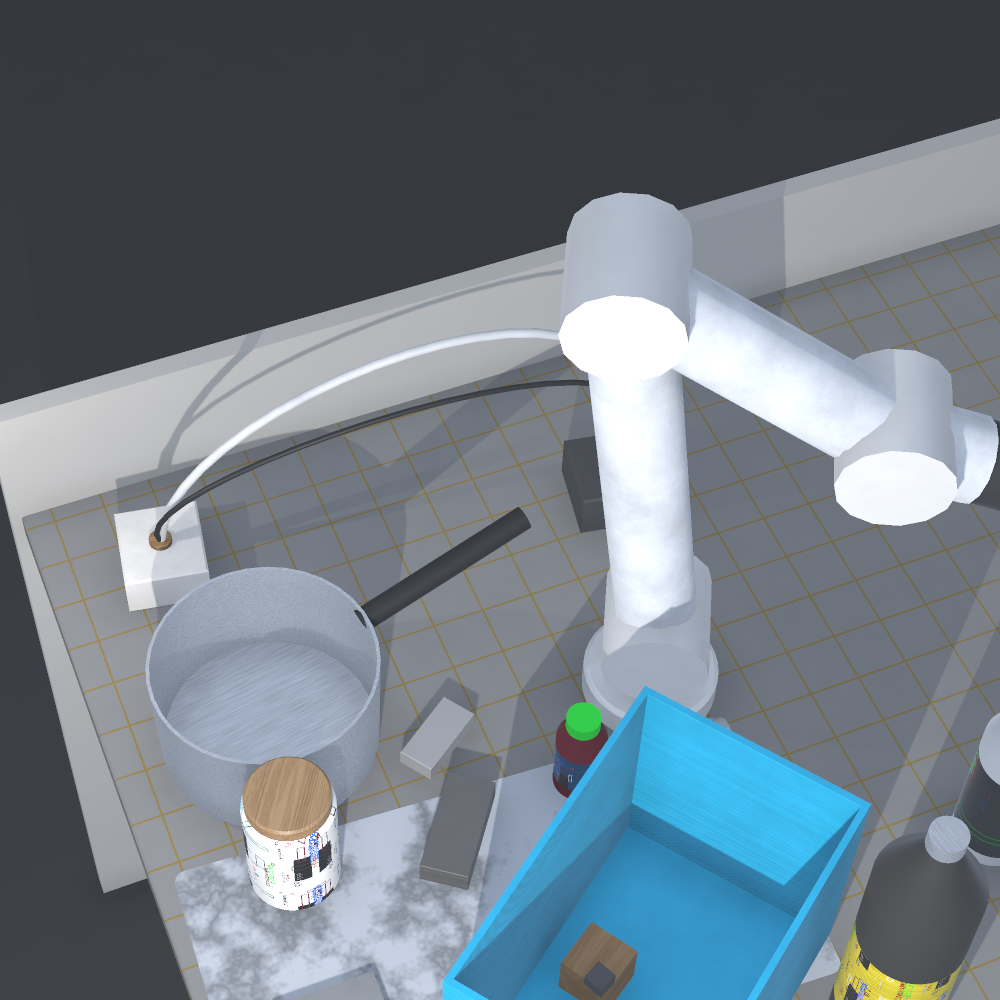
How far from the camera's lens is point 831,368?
5.480 feet

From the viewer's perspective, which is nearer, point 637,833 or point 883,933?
point 883,933

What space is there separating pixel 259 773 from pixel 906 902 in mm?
532

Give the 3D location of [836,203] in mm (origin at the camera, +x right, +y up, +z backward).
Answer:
(340, 299, -2276)

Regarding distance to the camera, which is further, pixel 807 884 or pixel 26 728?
pixel 26 728

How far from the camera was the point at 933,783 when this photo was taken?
2.001 m

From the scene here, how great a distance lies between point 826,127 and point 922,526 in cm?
156.7

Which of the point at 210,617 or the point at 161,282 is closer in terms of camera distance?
the point at 210,617

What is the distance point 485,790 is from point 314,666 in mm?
209

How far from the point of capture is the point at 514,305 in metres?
2.199

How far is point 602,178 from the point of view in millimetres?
3524

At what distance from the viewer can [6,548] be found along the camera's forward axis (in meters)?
3.070

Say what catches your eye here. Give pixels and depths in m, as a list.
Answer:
- bottle (915, 918): 1.650 m

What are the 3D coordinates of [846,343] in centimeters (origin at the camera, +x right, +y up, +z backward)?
(35.5, 16.0, -231.0)

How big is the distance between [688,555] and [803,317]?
542mm

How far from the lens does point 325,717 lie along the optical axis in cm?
202.1

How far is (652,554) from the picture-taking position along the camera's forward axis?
6.013 feet

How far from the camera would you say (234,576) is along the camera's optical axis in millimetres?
1980
